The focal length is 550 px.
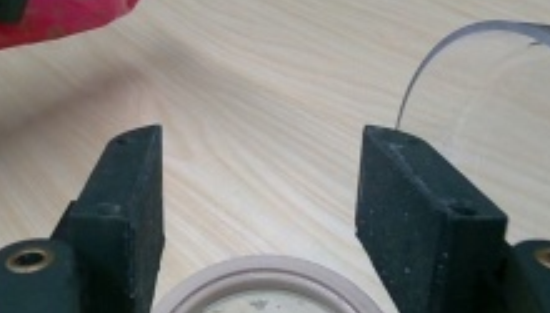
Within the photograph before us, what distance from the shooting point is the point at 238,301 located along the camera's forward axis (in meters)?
0.172

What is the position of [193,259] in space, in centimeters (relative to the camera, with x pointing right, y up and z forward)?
(-4.4, -5.4, 28.8)

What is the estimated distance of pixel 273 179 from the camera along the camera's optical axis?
325 millimetres

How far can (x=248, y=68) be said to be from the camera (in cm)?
40.5

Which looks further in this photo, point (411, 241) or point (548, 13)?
point (548, 13)

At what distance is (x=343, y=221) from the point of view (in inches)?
11.86

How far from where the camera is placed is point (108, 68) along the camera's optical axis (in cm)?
41.8

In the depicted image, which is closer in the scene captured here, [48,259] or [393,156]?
[48,259]

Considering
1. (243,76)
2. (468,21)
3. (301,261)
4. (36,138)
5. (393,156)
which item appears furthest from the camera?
(468,21)

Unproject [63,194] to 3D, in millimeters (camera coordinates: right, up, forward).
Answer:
(-131, -23, 326)

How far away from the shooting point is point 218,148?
346mm

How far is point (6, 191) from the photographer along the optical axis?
33.2cm

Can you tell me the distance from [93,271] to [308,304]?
0.107 metres

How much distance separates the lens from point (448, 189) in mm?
81

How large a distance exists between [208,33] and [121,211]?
38.9 cm

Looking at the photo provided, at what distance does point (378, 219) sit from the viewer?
0.319 ft

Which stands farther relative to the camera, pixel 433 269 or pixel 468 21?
pixel 468 21

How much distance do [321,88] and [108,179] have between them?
312 mm

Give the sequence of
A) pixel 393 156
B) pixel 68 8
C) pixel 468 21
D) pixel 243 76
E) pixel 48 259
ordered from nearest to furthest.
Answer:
1. pixel 48 259
2. pixel 393 156
3. pixel 68 8
4. pixel 243 76
5. pixel 468 21

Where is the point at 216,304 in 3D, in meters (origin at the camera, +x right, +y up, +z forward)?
(-0.019, -0.046, 0.171)

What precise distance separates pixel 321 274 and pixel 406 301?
0.084m

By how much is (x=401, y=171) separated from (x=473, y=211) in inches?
0.56

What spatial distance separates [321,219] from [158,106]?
150 mm
